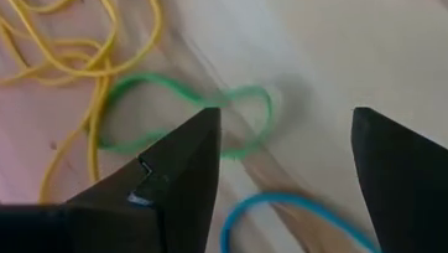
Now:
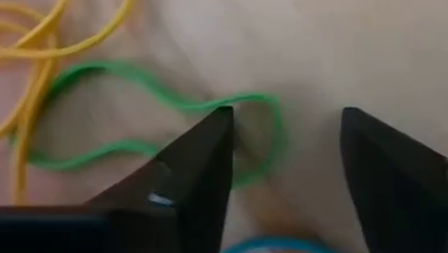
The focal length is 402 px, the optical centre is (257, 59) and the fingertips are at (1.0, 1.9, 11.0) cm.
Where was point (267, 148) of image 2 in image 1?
[264, 126]
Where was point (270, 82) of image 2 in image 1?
[266, 79]
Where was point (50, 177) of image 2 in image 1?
[114, 158]
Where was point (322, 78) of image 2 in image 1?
[307, 74]
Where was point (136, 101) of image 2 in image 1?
[168, 100]
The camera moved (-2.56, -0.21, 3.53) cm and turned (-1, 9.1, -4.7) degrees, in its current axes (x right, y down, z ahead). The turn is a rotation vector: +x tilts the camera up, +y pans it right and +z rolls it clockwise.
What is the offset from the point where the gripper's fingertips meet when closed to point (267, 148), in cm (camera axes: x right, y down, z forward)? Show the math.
Same point in image 1: (264, 126)
Lens distortion: small
Without the rotation = (264, 126) rotated by (1, -9.1, 4.7) degrees = (195, 117)
Disparity in x = 195 - 267 = -72 px
Pixels from centre = 195 - 257 = -62 px
Depth = (focal length * move right - pixels from centre * move ahead) / disparity = (402 * (-2.56) - (-62) * 3.53) / (-72) = (-1029.12 - (-218.86)) / (-72) = -810.26 / (-72) = 11.3 cm
Right of the camera = (x - centre x) * depth / focal length = (267 - 257) * 11.3 / 402 = 0.3 cm
Down from the camera = (y - centre y) * depth / focal length = (148 - 59) * 11.3 / 402 = 2.5 cm
From the fingertips = (right, down, depth) - fingertips = (0.3, 2.5, 11.3) - (1.0, 1.9, 11.0) = (-0.7, 0.6, 0.3) cm
Between the fingers? yes
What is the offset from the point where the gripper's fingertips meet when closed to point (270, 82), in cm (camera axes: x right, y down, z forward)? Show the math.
Same point in image 1: (266, 79)
Lens distortion: small
Without the rotation = (266, 79) rotated by (1, -9.1, 4.7) degrees = (200, 70)
Disparity in x = 200 - 270 = -70 px
Pixels from centre = 200 - 257 = -57 px
Depth = (focal length * move right - pixels from centre * move ahead) / disparity = (402 * (-2.56) - (-57) * 3.53) / (-70) = (-1029.12 - (-201.21)) / (-70) = -827.91 / (-70) = 11.8 cm
Right of the camera = (x - centre x) * depth / focal length = (270 - 257) * 11.8 / 402 = 0.4 cm
Down from the camera = (y - centre y) * depth / focal length = (82 - 59) * 11.8 / 402 = 0.7 cm
From the fingertips = (right, down, depth) - fingertips = (0.4, 0.7, 11.8) - (1.0, 1.9, 11.0) = (-0.6, -1.2, 0.8) cm
Between the fingers? maybe
